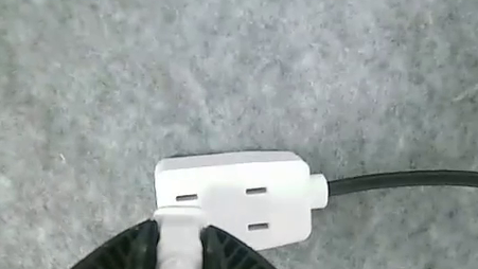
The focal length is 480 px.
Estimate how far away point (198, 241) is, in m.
0.125
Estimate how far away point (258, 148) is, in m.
0.168
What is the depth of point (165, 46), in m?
0.160
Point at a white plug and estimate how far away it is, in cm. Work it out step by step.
Location: (259, 196)
Endpoints: (157, 200), (326, 200)
Apparent span = 326 - 157 = 169 px
Real span ≈ 5.6 cm
Distance from the camera = focal length * real span / apparent span = 480 * 5.6 / 169 = 15.9 cm
